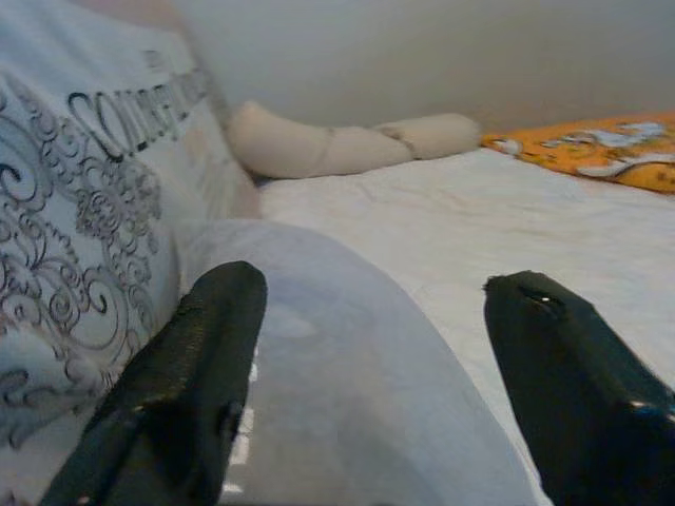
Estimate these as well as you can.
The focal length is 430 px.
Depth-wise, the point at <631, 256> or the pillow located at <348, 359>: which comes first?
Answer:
pillow located at <348, 359>
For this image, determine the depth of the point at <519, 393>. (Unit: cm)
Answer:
8.5
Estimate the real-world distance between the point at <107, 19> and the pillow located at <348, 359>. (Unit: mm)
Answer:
474
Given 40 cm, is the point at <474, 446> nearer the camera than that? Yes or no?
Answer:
Yes
